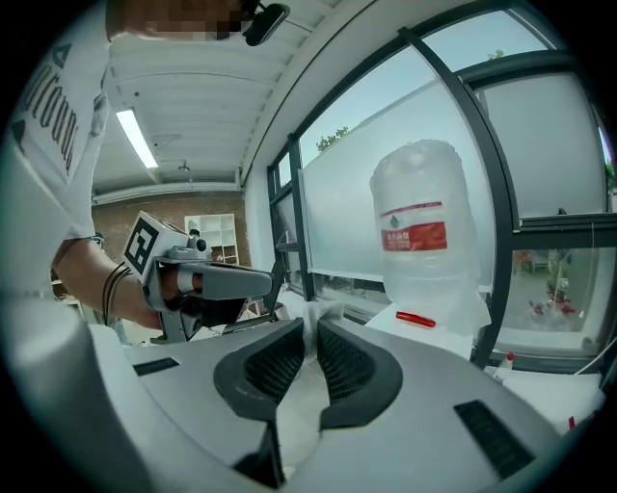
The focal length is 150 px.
Need the farther of the spot at (299, 173) and the spot at pixel (315, 311) from the camera. Tell me briefly.
I think the spot at (299, 173).
Report the depth value at the spot at (217, 216). (Unit: cm) Tell me briefly.
Approximately 279 cm.
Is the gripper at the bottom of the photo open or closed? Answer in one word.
Open
How much distance separates the camera from the spot at (307, 223)? (Unit: cm) Tell me briefly.
Approximately 177 cm.
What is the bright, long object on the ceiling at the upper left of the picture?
A ceiling light
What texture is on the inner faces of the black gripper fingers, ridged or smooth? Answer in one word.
Ridged
